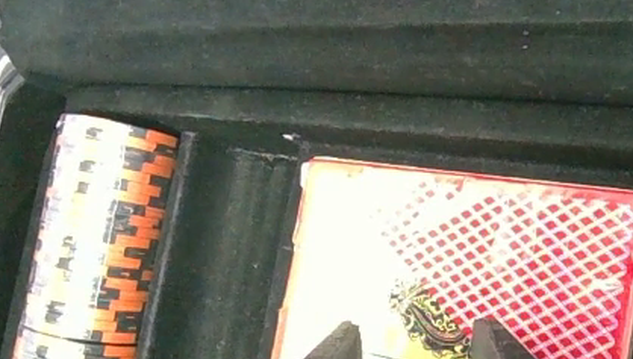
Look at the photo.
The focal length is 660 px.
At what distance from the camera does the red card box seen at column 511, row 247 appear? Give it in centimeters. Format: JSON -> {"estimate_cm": 14.8}
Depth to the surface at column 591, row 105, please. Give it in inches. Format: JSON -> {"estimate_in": 5.3}
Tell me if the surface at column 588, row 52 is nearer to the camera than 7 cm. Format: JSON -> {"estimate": false}
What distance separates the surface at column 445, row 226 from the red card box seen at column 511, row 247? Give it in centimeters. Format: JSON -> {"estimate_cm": 1.7}
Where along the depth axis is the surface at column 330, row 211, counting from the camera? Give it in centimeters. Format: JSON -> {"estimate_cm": 17.7}
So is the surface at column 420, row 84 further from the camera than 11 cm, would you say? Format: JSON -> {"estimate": true}
